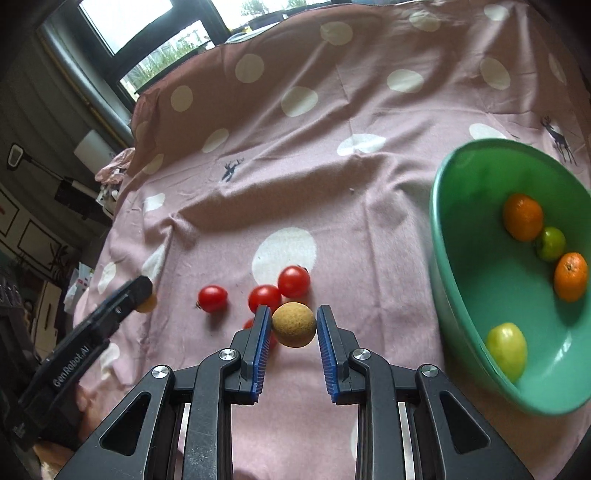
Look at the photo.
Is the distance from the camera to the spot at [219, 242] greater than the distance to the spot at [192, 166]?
No.
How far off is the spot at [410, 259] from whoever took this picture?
14.8 cm.
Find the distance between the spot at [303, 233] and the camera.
23.3 cm.
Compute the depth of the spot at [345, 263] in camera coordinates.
19.4 cm.
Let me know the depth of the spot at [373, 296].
16.3 cm.
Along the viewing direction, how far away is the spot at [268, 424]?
14.7 cm.
